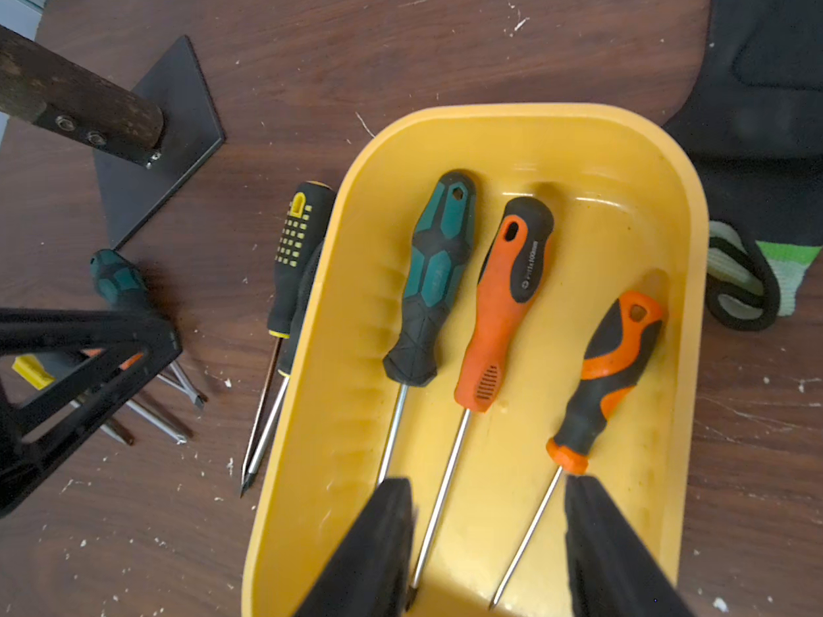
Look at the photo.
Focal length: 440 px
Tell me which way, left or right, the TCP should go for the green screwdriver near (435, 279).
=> left
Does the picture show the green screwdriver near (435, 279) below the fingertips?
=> no
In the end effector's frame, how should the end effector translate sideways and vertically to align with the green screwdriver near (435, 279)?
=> left 2.3 centimetres and down 2.7 centimetres
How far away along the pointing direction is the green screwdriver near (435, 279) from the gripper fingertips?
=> around 13.9 centimetres
